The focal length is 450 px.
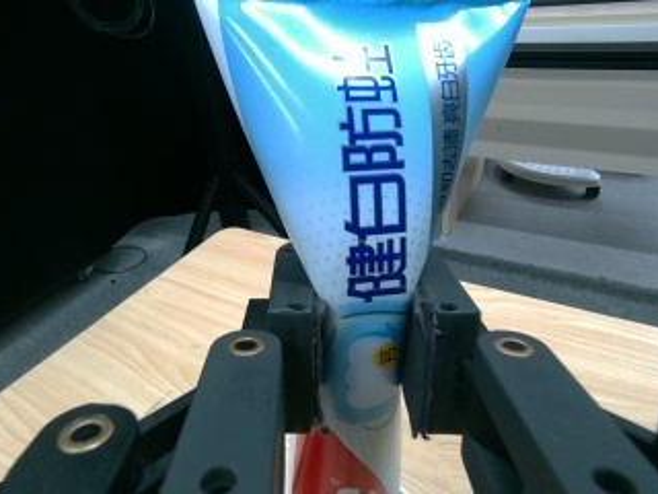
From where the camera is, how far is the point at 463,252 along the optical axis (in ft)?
5.353

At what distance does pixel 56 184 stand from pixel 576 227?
178.5 cm

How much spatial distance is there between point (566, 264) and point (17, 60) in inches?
67.82

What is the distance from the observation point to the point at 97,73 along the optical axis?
1277 millimetres

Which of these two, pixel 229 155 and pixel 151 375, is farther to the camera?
pixel 229 155

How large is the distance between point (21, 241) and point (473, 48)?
1.538m

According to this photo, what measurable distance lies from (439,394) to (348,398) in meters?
0.018

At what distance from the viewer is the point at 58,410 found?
0.388 meters

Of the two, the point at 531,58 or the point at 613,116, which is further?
the point at 613,116

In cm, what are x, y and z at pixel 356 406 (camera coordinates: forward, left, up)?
(8.9, -0.5, -3.2)

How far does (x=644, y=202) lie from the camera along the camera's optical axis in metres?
1.801

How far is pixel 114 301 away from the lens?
152.2 centimetres

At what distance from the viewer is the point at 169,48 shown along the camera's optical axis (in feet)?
4.664

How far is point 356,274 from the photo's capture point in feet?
0.262

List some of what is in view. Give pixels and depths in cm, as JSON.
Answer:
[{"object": "blue-and-white toothpaste tube", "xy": [362, 163], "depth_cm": 7.4}]

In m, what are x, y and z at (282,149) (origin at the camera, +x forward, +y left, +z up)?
(0.074, 0.008, 0.016)

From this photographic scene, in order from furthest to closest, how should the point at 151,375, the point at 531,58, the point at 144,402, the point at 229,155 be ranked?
the point at 229,155 → the point at 531,58 → the point at 151,375 → the point at 144,402

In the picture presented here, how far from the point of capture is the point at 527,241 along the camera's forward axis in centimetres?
163.4
